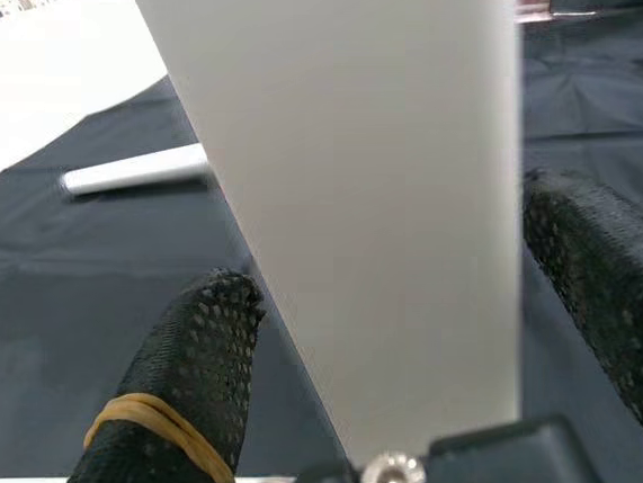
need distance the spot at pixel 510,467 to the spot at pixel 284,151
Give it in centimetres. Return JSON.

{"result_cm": 5.0}

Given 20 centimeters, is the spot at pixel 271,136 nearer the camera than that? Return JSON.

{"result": true}

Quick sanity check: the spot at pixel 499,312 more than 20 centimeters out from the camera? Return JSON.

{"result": false}

